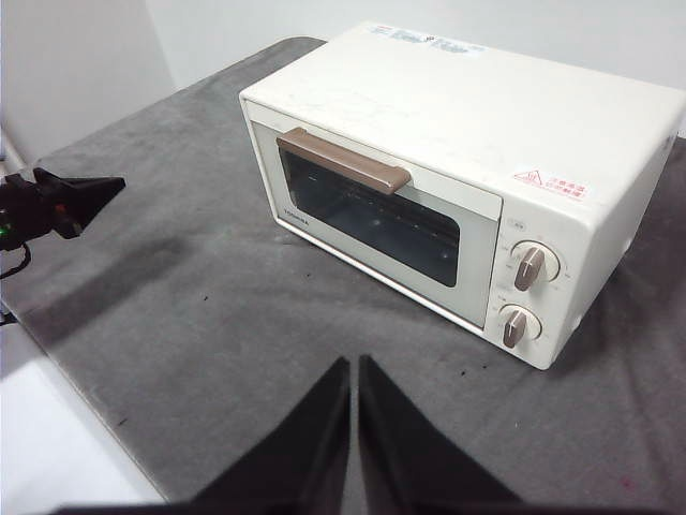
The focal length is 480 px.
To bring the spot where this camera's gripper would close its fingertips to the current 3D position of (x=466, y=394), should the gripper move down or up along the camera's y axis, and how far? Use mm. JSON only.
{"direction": "down", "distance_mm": 101}

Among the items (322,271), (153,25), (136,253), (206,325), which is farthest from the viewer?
(153,25)

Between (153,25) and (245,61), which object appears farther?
(153,25)

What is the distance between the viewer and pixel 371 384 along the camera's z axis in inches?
4.11

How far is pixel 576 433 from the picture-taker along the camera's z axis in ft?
1.381

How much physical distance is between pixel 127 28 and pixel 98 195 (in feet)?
3.585

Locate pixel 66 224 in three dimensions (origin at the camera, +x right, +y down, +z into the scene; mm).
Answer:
(-306, -34, 523)

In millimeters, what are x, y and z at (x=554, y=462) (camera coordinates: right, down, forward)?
(170, 173, 406)

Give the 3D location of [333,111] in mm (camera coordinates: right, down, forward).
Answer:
(-17, -135, 451)

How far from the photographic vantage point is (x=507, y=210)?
351mm

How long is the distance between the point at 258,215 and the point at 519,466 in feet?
1.451

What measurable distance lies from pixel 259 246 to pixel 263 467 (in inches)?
22.18

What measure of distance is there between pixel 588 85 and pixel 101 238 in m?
0.612

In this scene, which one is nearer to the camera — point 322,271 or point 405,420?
point 405,420

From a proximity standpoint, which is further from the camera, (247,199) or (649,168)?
(247,199)

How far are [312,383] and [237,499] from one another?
424 mm

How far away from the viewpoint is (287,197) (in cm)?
58.6

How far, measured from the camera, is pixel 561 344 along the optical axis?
424mm

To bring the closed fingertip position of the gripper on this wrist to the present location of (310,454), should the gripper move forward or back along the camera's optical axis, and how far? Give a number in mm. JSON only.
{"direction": "back", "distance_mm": 46}

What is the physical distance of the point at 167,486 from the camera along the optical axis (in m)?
0.422

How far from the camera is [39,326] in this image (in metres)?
0.560

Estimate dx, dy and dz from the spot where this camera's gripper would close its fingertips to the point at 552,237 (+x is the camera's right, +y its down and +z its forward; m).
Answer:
(0.139, -0.042, 0.214)

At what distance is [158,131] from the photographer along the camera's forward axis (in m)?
0.855

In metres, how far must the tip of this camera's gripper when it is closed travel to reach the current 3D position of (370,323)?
0.403

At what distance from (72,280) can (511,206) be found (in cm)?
53.8

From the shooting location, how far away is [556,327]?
0.390 metres

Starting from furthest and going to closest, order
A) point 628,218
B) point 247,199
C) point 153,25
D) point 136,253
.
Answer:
point 153,25, point 247,199, point 136,253, point 628,218
